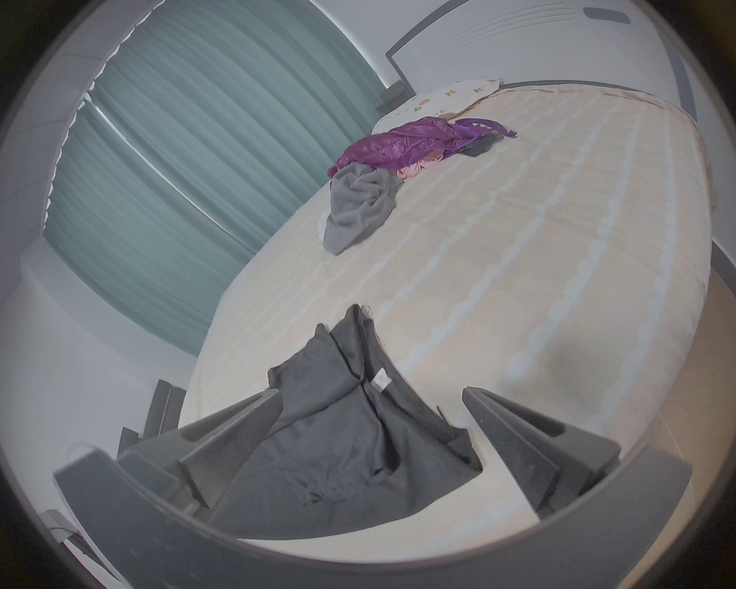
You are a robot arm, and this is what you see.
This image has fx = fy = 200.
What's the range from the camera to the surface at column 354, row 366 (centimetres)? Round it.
22 cm.
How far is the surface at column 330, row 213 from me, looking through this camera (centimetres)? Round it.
Close to 46 cm.
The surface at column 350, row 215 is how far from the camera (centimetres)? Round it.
Close to 38 cm.
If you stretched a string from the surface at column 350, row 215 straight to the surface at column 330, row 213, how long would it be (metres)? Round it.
Looks like 0.11 m.
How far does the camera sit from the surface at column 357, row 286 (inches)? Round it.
It's about 13 in away.
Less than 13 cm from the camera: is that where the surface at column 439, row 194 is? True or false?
False
